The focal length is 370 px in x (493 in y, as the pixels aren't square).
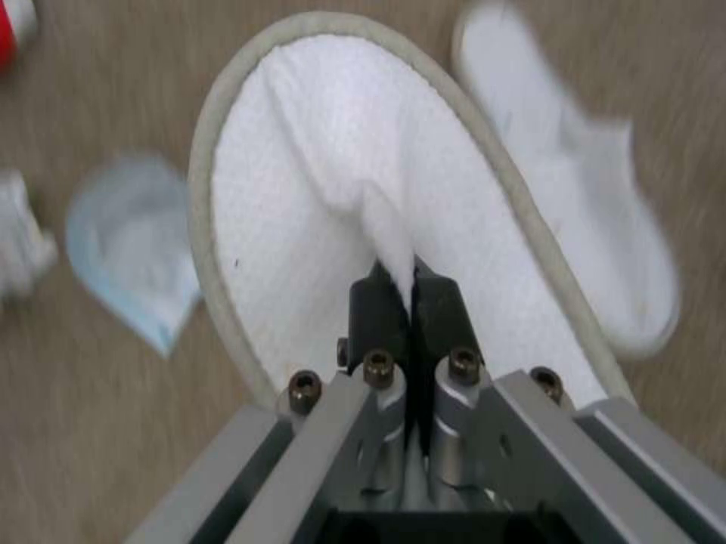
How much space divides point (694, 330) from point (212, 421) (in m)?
0.407

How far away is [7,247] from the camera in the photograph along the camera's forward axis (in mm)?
251

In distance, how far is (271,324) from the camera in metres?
0.134

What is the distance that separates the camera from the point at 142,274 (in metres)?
0.265

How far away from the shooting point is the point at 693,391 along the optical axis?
312mm

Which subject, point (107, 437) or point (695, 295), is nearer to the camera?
point (107, 437)

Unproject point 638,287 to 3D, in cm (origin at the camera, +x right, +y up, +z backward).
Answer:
(21.6, -1.0, -28.8)

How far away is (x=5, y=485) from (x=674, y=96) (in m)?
0.609

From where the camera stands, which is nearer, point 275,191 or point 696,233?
point 275,191

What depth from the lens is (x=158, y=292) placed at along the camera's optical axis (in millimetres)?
267

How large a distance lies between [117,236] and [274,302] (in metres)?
0.194

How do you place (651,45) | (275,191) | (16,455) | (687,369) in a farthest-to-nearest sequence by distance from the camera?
(651,45)
(687,369)
(16,455)
(275,191)

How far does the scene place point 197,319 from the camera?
0.280 meters

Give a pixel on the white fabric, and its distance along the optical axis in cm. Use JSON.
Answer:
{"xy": [394, 226], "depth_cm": 12.5}

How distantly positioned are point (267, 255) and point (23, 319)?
0.251 m

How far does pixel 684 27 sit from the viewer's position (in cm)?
37.7

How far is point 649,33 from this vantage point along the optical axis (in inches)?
14.61

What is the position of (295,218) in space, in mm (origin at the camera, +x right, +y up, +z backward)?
(-26, 15, -140)
